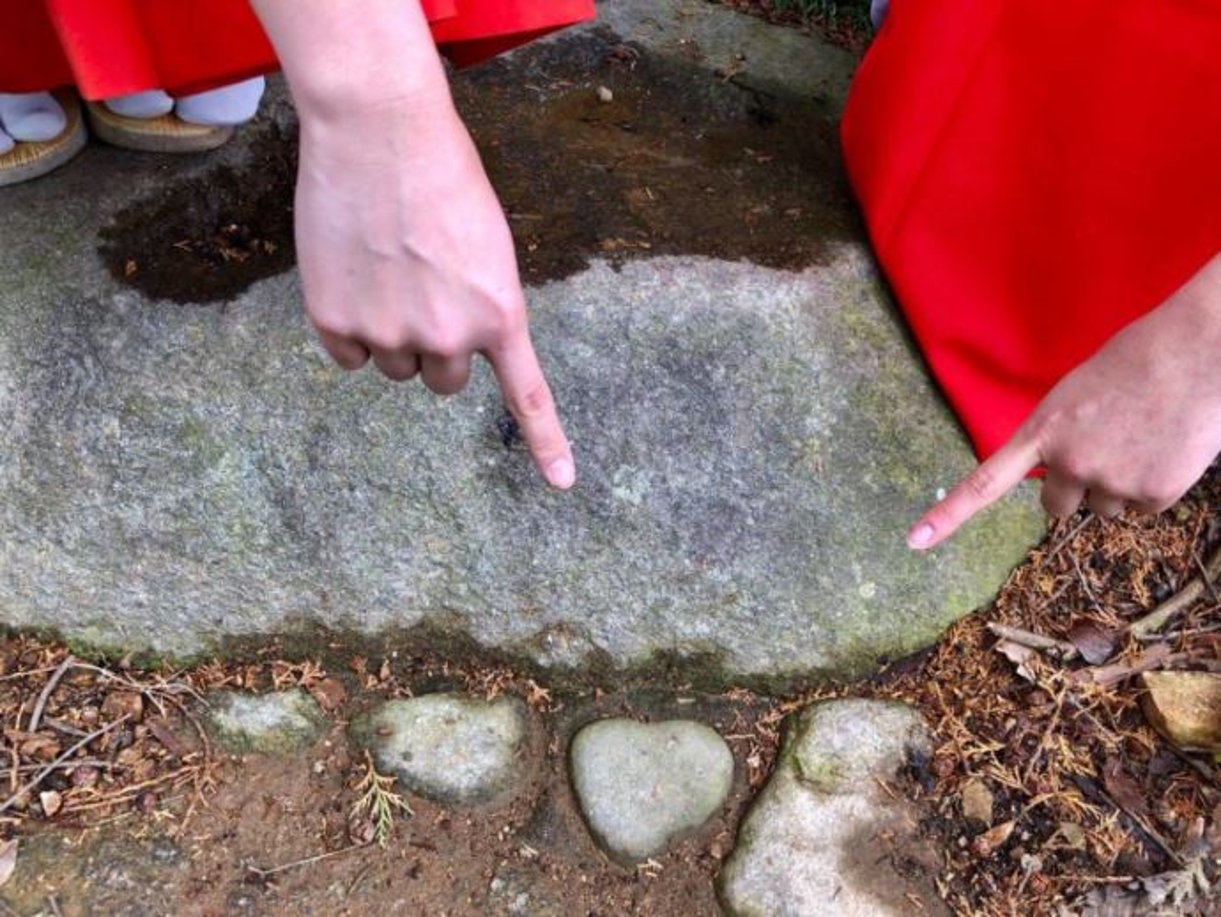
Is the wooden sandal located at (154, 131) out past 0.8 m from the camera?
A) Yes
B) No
A) Yes
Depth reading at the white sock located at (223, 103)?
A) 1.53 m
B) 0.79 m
A) 1.53 m
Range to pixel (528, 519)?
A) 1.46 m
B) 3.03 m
A) 1.46 m
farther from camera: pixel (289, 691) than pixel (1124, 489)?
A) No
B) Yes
B) Yes
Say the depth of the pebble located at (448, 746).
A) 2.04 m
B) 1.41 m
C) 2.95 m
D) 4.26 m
B) 1.41 m
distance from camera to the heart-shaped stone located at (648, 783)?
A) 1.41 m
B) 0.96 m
A) 1.41 m
